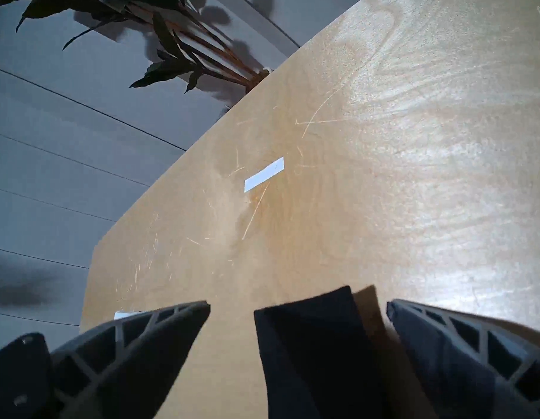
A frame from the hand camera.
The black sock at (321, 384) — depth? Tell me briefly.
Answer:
Somewhere near 0.11 m.
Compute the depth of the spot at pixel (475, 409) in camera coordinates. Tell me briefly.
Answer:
Roughly 0.05 m.
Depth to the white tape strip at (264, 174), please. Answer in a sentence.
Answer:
It's 0.21 m away.
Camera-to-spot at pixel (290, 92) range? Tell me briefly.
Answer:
Depth: 0.22 m.
